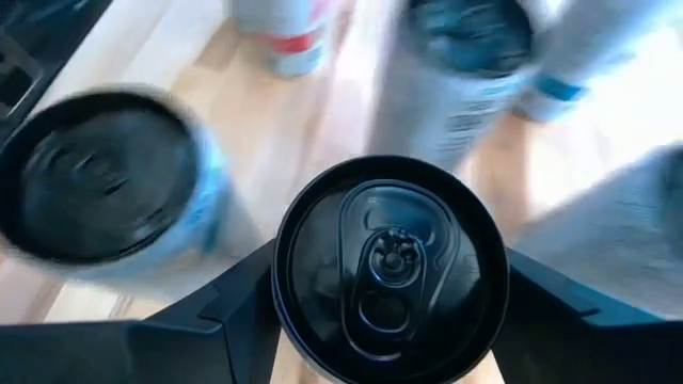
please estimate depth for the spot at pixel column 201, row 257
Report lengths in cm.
11.4 cm.
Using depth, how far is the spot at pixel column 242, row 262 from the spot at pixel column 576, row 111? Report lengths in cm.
34.2 cm.
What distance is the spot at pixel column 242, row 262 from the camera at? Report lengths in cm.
8.5 cm.
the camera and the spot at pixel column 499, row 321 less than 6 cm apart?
Nope.
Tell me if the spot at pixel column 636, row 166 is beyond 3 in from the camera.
Yep.
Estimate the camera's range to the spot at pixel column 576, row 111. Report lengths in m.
0.315 m.
